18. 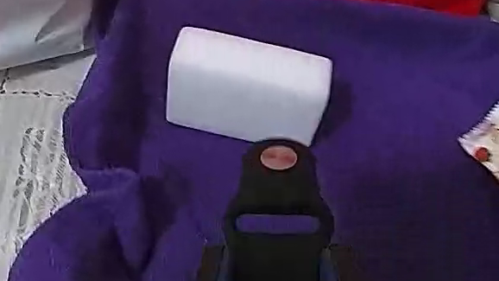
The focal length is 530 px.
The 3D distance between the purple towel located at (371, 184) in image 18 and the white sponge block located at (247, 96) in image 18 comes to 85mm.
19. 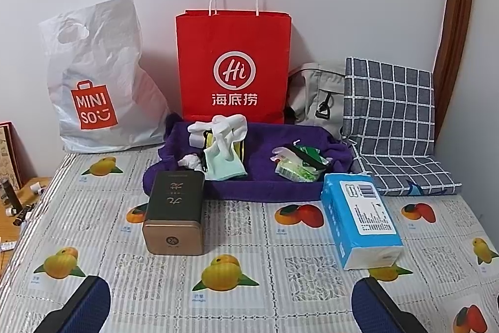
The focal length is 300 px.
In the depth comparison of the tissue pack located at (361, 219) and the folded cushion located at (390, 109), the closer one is the tissue pack.
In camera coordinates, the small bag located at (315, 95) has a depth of 637mm.
